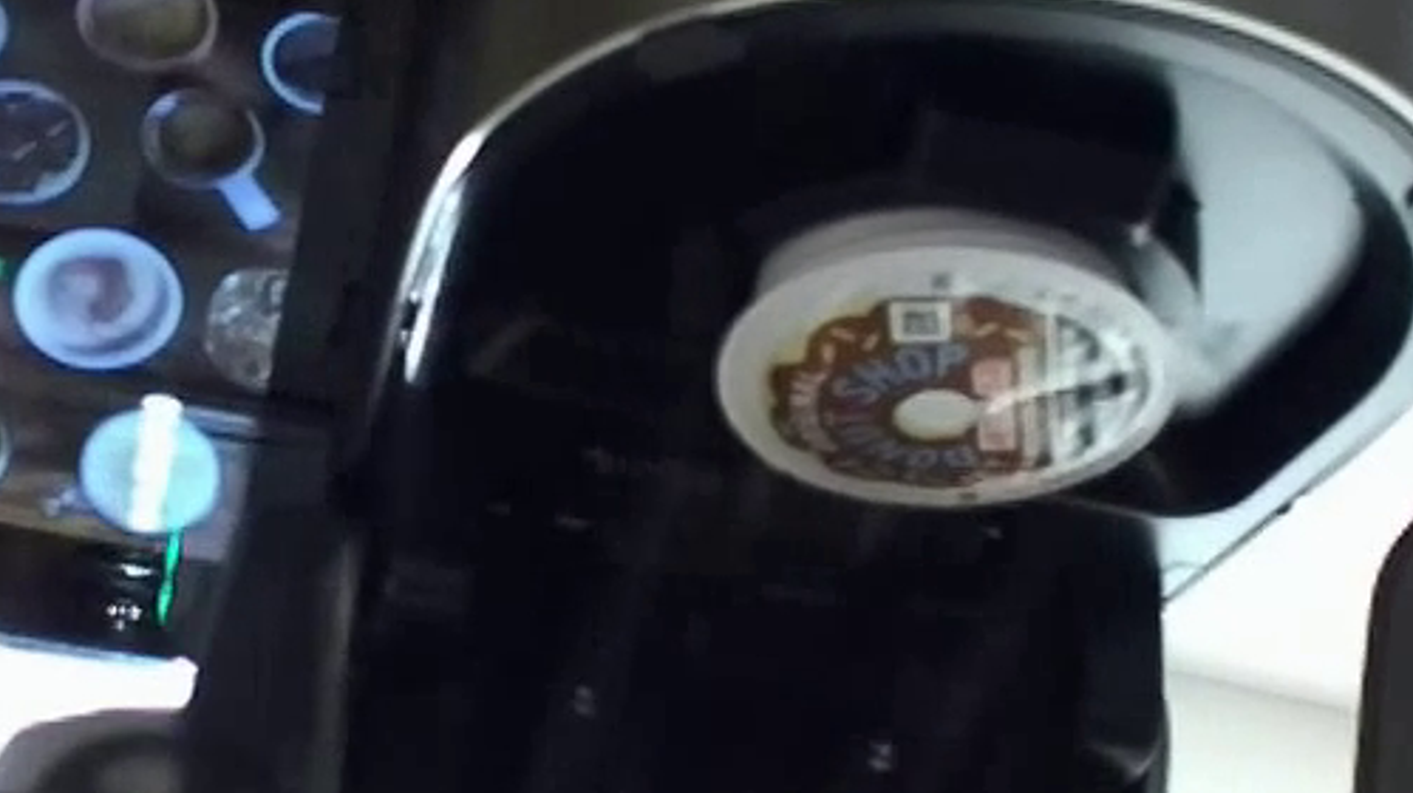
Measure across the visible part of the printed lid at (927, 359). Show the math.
Real size ≈ 5.0 cm
Edges: (729, 331), (1177, 395)
Size in the image = √((1177 - 729)² + (395 - 331)²) = 453 px
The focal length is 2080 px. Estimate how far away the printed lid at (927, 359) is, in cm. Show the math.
Distance from the camera = focal length · real size / size in the image = 2080 · 5.0 / 453 = 23.0 cm
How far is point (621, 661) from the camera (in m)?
0.28
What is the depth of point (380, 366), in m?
0.26
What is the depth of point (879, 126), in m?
0.21
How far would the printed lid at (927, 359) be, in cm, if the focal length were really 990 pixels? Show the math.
Distance from the camera = focal length · real size / size in the image = 990 · 5.0 / 453 = 10.9 cm
